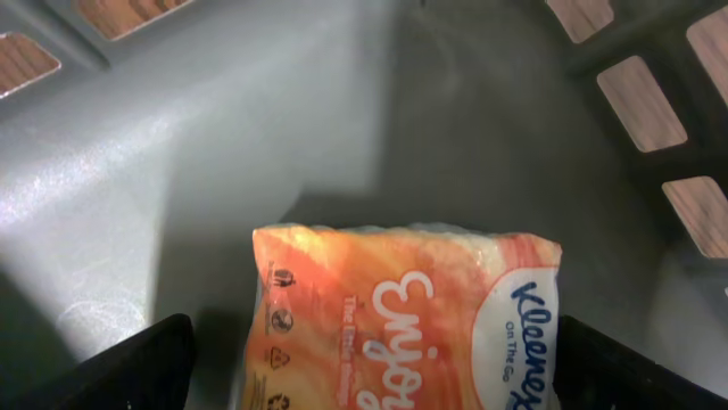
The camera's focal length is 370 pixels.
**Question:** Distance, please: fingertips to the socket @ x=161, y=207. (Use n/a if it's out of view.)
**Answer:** n/a

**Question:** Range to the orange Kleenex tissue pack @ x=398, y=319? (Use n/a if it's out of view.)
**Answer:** Roughly 0.08 m

